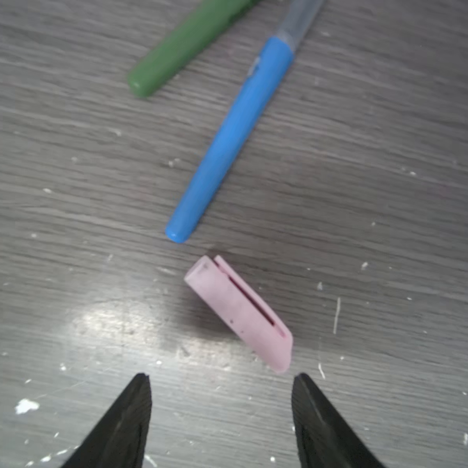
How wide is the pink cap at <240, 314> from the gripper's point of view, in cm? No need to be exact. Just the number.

2

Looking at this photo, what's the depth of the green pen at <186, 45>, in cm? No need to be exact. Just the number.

10

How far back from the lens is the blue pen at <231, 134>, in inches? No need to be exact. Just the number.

4

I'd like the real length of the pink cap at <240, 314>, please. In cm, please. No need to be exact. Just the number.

6

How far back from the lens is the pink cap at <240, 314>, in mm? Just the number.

119

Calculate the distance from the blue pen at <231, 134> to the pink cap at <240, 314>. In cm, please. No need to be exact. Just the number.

7

